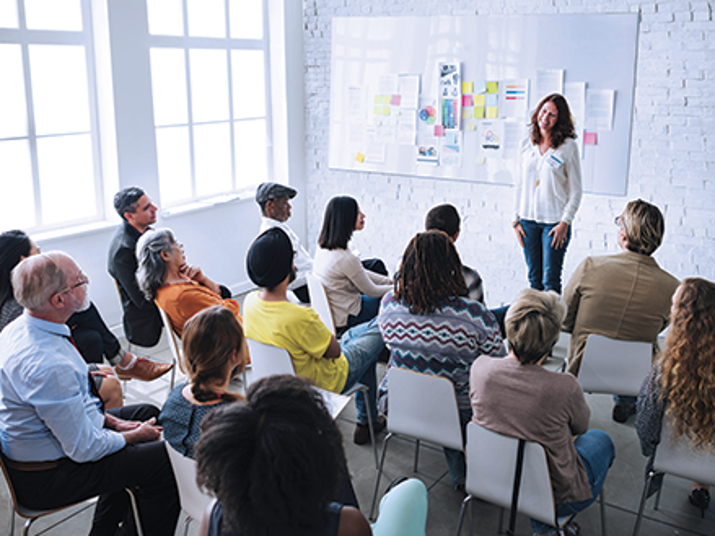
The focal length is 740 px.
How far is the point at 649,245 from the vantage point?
11.5ft

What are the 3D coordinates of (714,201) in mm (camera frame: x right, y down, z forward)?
(2454, -459, 5015)

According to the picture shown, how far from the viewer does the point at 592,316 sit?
3.51m

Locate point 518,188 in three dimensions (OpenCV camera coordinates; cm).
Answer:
(111, -55, 505)

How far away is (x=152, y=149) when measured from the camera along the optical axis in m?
5.50

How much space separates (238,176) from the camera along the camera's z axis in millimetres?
6697

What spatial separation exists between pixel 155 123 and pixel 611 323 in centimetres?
385

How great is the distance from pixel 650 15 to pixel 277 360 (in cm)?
370

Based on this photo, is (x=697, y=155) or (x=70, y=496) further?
(x=697, y=155)

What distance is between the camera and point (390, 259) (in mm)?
6732

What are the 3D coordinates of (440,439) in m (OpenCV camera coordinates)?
(0.33, 0.67, 2.90)

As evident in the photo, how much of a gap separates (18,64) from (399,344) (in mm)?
3328

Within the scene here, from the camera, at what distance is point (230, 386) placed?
458cm

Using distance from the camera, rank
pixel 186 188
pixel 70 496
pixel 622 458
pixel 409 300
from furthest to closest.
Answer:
1. pixel 186 188
2. pixel 622 458
3. pixel 409 300
4. pixel 70 496

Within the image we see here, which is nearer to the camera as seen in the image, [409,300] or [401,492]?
[401,492]

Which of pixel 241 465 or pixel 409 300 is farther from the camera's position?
pixel 409 300

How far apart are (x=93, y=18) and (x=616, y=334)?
4021 millimetres

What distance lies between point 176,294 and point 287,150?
3433 millimetres

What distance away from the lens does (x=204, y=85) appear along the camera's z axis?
6.23 metres

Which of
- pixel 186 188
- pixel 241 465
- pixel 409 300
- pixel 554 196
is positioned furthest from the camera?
pixel 186 188

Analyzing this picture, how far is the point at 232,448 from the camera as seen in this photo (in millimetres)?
1578

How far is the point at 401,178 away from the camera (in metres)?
6.49

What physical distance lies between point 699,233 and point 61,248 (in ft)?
14.3
